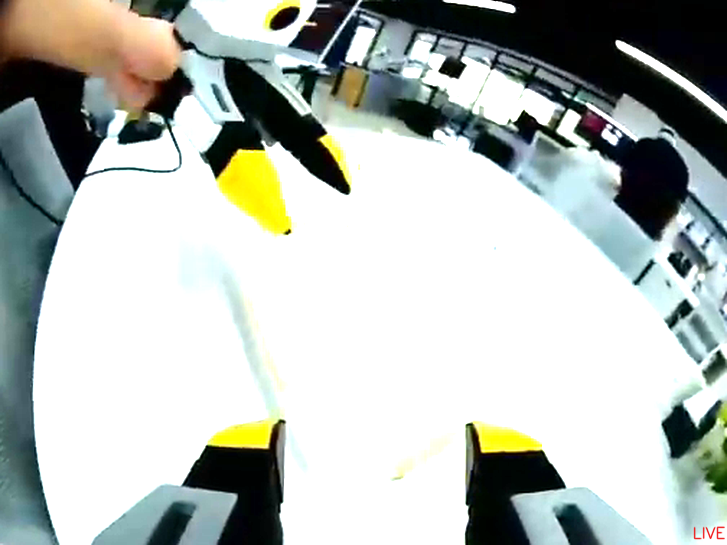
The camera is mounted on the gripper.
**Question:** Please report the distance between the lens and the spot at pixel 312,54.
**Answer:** The spot at pixel 312,54 appears at a camera distance of 59 cm.

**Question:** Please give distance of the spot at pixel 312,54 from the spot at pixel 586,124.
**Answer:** In the real scene, the spot at pixel 312,54 and the spot at pixel 586,124 are separated by 303 cm, point to point.

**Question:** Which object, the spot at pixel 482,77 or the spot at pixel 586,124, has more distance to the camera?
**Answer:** Checking the spot at pixel 482,77 against the spot at pixel 586,124, the farther from the camera turns out to be the spot at pixel 482,77.

